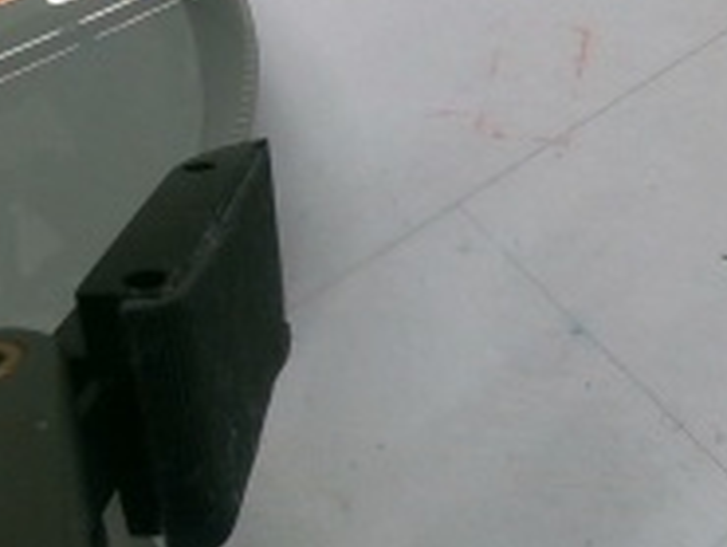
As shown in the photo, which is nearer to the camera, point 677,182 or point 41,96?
point 677,182

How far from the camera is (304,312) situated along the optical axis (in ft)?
0.60

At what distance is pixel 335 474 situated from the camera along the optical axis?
164mm

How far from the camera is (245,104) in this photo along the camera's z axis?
0.18 m

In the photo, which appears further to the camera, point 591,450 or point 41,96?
point 41,96

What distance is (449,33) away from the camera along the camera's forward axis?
0.23 m

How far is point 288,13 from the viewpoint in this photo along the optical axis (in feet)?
0.78

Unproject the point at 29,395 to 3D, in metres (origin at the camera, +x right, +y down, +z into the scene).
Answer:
(-0.028, 0.010, 0.076)

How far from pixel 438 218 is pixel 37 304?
3.51 inches

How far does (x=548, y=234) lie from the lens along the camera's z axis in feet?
0.62

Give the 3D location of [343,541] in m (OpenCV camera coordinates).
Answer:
(-0.003, 0.049, 0.156)

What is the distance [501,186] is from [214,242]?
12.1 centimetres

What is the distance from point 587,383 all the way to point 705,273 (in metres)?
0.04

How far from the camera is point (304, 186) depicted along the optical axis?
8.02 inches

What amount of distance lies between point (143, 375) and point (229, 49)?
0.14m

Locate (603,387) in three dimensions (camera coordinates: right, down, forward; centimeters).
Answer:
(4.9, 2.3, 16.7)

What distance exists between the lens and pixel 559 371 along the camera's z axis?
0.17m

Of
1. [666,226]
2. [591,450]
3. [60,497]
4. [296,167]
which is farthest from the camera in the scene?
[296,167]

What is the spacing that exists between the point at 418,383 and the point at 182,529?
0.297ft

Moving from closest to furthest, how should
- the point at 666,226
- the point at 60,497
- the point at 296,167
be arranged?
the point at 60,497, the point at 666,226, the point at 296,167

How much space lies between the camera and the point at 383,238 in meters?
0.19

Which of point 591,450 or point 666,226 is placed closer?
point 591,450

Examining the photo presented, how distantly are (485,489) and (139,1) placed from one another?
0.16m
